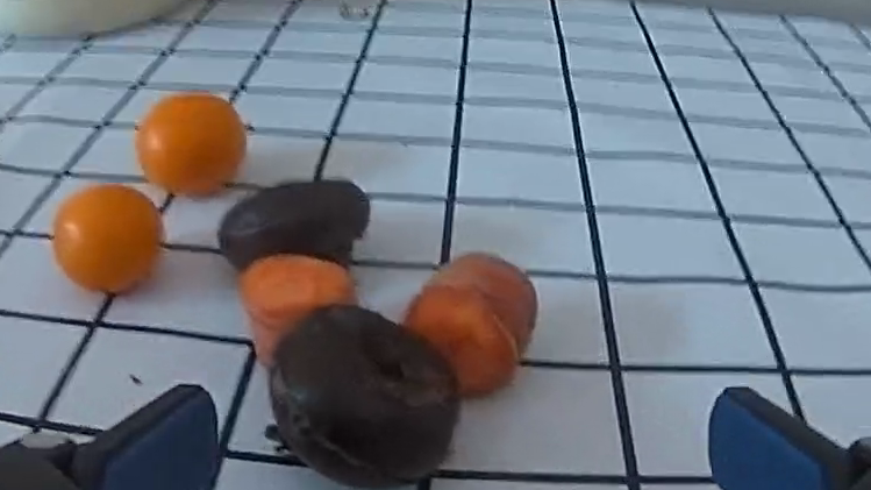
In the camera view, does sliding the small orange fruit near (x=194, y=139) away from the dark round fruit near (x=362, y=396) mean moving it left or right? Return JSON.
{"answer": "left"}
When pixel columns are numbered from the right, which object has the smaller column index, the small orange fruit near (x=194, y=139) or the dark round fruit near (x=362, y=396)? Return JSON.
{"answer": "the dark round fruit"}
